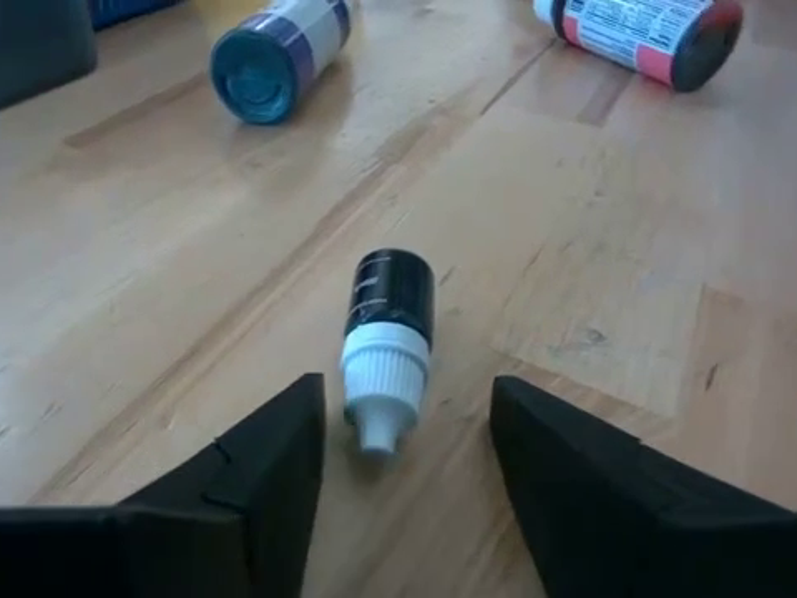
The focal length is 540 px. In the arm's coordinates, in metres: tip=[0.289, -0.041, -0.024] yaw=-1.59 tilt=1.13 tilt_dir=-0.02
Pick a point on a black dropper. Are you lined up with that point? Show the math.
Black dropper: at (389, 334)
Going straight down, the gripper lands at: (410, 395)
Gap right in the picture ≈ -0.005 m
Gap up in the picture ≈ 0.007 m
Picture right, in the arm's axes = (cos(yaw), sin(yaw)) = (cos(-1.59), sin(-1.59)) = (-0.019, -1.000)
Picture up, in the arm's axes = (-sin(yaw), cos(yaw)) = (1.000, -0.019)
Move = gap right * picture right + gap up * picture up = -0.005 * (-0.019, -1.000) + 0.007 * (1.000, -0.019) = (0.007, 0.005) m
Target = tip + move = (0.289, -0.041) + (0.007, 0.005) = (0.296, -0.036) m
Length of the move = sqrt(0.007^2 + 0.005^2) = 0.009 m
Lined up (within 0.02 m)? 0.009 < 0.02, so yes
